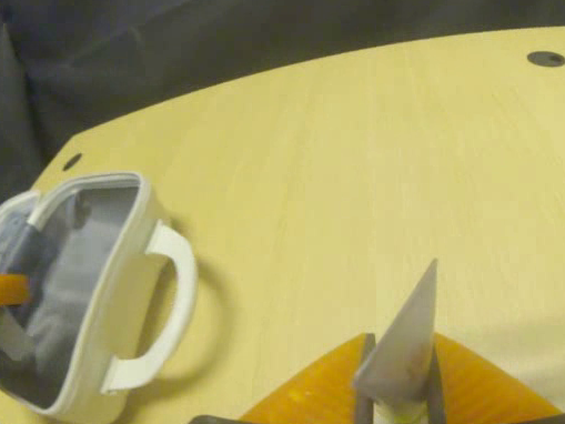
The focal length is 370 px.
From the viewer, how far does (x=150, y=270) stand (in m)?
0.308

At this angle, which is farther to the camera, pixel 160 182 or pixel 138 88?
pixel 138 88

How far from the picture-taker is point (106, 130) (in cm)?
73.4

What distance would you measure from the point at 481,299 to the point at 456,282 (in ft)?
0.074

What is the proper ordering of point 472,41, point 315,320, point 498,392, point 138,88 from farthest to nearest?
point 138,88 → point 472,41 → point 315,320 → point 498,392

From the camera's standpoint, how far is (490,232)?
23.1 centimetres

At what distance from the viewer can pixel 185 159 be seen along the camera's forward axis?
0.478 meters

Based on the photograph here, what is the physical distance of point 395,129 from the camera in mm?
356

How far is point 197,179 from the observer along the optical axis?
17.03 inches

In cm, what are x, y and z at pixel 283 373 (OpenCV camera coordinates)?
(-0.8, 12.7, 22.8)

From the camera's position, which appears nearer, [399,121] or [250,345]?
[250,345]

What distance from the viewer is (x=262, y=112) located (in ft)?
1.600

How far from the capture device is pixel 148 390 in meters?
0.257

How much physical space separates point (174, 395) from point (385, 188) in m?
0.277

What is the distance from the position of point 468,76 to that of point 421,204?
246mm

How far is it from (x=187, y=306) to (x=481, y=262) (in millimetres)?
208

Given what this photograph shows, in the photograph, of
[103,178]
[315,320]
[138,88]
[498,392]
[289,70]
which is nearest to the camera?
[498,392]

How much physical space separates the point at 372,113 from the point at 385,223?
0.182 m

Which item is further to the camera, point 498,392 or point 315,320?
point 315,320

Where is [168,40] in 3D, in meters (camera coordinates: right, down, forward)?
(-0.312, -0.444, 0.744)

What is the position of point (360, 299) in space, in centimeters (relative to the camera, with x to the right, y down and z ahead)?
(5.2, 7.1, 24.4)

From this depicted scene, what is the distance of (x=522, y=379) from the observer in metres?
0.153

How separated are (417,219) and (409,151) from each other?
0.310ft
